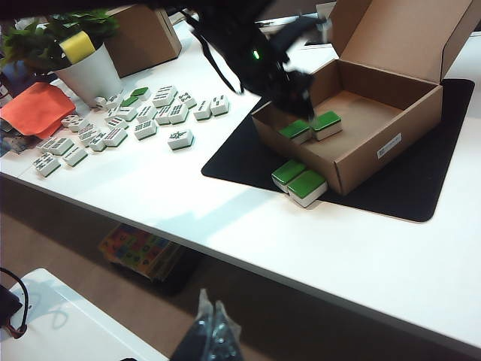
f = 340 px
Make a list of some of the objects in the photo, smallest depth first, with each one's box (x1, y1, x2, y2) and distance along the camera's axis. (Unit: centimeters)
- black mat: [201, 79, 474, 222], 42.5 cm
- brown cardboard box: [253, 0, 481, 195], 53.3 cm
- white mahjong tile: [168, 129, 194, 150], 66.5 cm
- white mahjong tile: [210, 95, 229, 116], 70.7 cm
- white mahjong tile: [193, 100, 212, 120], 71.7 cm
- white mahjong tile: [168, 104, 189, 124], 74.6 cm
- white mahjong tile: [134, 120, 157, 141], 74.7 cm
- white mahjong tile: [154, 105, 171, 126], 76.2 cm
- white mahjong tile: [104, 128, 128, 147], 77.1 cm
- white mahjong tile: [89, 132, 107, 152], 77.9 cm
- white mahjong tile: [62, 147, 88, 167], 78.5 cm
- white mahjong tile: [177, 92, 197, 108], 79.1 cm
- white mahjong tile: [137, 105, 156, 123], 80.2 cm
- white mahjong tile: [116, 107, 137, 122], 83.8 cm
- white mahjong tile: [49, 138, 74, 156], 84.0 cm
- yellow sponge: [59, 31, 95, 65], 87.3 cm
- white plant pot: [54, 44, 123, 108], 93.3 cm
- orange paper: [2, 83, 75, 139], 93.7 cm
- brown cardboard box: [105, 5, 182, 77], 103.0 cm

